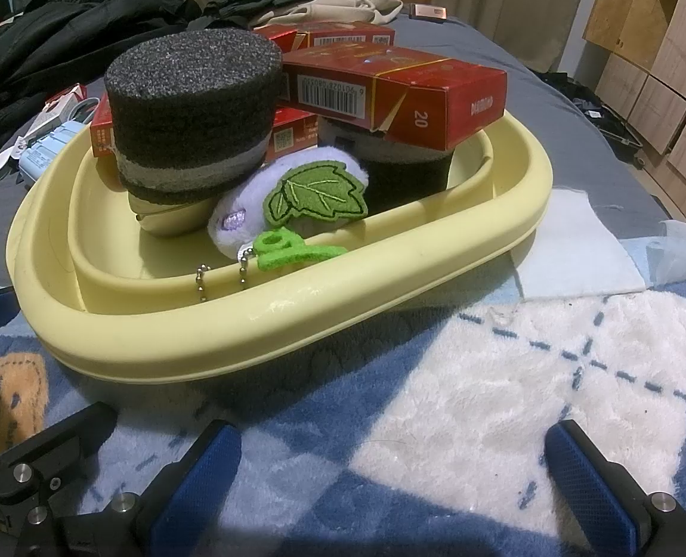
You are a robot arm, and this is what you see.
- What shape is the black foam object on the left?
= It is a short, thick cylinder.
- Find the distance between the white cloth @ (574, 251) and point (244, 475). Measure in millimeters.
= 175
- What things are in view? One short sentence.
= There is a yellow tray holding red boxes, black and grey foam cylinders and a lilac plush keychain, on a blue and white blanket, with gripper fingers in front.
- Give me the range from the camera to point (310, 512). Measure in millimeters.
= 95
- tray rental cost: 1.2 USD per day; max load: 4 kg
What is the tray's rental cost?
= 1.2 USD per day
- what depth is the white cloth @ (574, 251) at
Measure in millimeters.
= 159
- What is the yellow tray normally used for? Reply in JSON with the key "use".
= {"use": "holding or carrying small items"}
